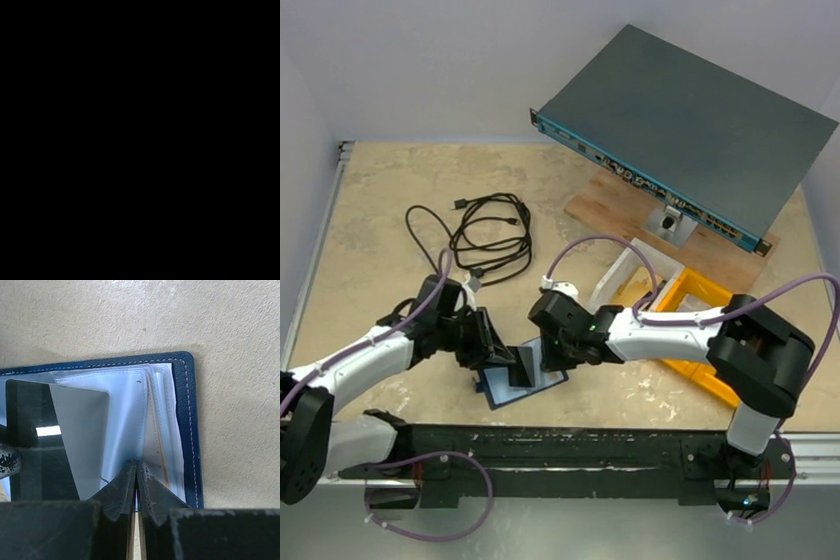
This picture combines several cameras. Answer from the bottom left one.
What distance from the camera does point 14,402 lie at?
15.3 cm

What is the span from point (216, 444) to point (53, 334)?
0.11 m

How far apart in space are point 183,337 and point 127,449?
0.07 metres

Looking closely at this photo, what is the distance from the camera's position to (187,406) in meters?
0.13

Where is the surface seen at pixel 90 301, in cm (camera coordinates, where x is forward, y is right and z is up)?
(13.0, -2.5, 6.1)

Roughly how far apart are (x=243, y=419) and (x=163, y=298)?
2.77 inches

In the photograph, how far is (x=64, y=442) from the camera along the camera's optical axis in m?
0.15

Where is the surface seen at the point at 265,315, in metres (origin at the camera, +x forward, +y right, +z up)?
(0.108, 0.053, 0.045)

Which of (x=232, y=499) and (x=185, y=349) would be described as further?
(x=232, y=499)

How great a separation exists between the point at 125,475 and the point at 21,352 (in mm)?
105

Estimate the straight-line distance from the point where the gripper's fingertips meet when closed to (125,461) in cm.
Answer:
0.8

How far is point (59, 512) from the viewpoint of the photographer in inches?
1.28

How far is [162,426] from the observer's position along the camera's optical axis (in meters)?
0.14

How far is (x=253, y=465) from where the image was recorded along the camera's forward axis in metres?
0.14

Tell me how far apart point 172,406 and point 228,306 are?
5.2cm

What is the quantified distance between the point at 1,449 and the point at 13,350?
69 mm

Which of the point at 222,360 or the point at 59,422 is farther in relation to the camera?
the point at 59,422

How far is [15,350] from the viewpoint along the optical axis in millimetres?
157

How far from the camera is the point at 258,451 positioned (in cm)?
13.1

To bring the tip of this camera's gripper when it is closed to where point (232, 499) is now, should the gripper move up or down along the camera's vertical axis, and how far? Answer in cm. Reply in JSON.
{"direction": "down", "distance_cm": 1.8}

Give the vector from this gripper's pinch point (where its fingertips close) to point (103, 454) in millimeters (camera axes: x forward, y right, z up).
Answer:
(4, -20, 8)

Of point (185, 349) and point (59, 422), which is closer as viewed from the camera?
point (185, 349)

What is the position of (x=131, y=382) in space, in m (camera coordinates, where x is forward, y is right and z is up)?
(0.133, -0.005, 0.020)

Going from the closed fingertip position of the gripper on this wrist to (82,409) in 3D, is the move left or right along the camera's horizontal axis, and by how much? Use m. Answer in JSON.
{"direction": "left", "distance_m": 0.031}

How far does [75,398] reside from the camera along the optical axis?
0.14 metres
